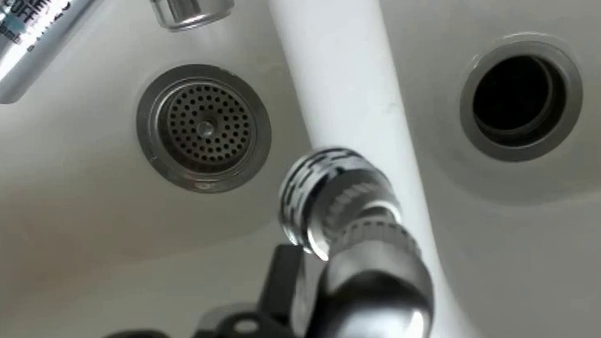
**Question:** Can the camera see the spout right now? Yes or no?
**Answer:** yes

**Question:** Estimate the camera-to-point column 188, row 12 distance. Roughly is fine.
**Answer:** It's about 44 cm away.

